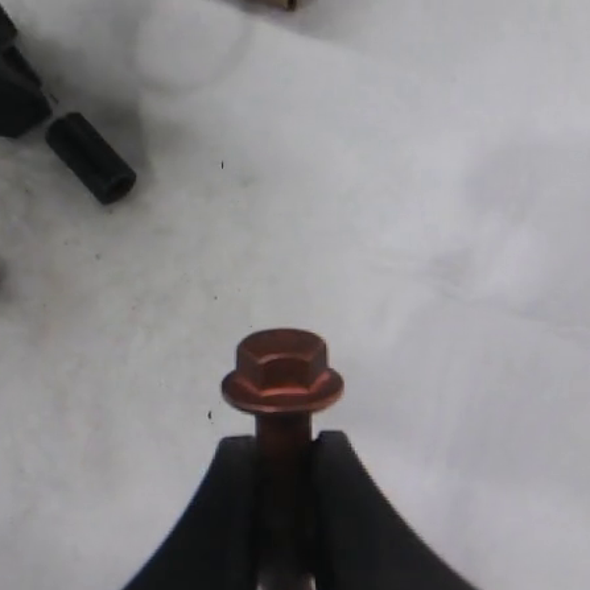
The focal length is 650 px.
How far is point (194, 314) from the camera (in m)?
0.255
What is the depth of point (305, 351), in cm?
9.7
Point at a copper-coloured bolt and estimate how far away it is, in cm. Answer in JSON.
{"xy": [281, 375], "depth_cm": 9.6}
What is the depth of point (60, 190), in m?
0.262
